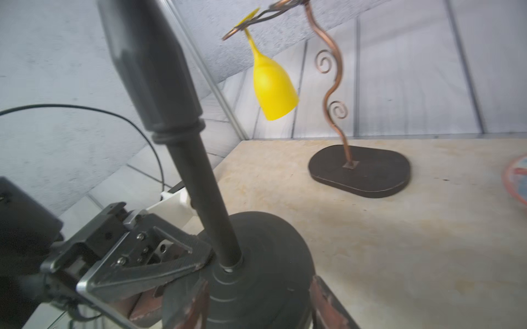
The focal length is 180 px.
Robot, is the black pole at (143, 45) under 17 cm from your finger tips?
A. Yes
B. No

A

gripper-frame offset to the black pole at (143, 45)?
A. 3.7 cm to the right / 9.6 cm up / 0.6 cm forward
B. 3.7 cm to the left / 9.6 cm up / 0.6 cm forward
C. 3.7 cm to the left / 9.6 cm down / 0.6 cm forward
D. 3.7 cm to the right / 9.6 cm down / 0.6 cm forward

B

